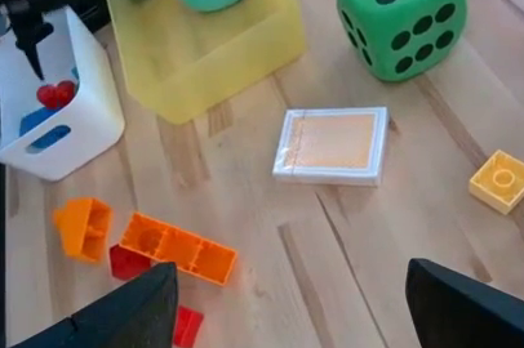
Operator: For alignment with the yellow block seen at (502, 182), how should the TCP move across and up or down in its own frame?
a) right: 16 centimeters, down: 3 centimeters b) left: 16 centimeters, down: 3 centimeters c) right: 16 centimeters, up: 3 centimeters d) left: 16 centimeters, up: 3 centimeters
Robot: a) right: 16 centimeters, down: 3 centimeters
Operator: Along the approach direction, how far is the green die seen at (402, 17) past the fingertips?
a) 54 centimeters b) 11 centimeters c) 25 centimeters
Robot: c) 25 centimeters
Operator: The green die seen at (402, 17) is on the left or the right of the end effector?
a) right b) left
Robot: a) right
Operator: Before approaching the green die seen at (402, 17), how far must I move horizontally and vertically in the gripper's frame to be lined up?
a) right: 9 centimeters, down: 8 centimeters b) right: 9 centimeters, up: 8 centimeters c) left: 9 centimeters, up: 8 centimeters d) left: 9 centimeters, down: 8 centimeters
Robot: b) right: 9 centimeters, up: 8 centimeters
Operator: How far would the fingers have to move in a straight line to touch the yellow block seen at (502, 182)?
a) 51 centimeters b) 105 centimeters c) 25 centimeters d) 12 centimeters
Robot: c) 25 centimeters
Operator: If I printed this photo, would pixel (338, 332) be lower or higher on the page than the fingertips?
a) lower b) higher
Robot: a) lower
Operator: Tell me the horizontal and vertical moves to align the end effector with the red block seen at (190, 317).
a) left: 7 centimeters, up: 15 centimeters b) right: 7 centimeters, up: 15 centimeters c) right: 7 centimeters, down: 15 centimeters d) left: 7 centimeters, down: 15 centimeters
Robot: d) left: 7 centimeters, down: 15 centimeters
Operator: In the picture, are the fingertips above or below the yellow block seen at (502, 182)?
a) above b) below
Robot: b) below
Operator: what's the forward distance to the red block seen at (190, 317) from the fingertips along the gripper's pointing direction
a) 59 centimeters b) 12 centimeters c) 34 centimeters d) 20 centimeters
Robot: d) 20 centimeters
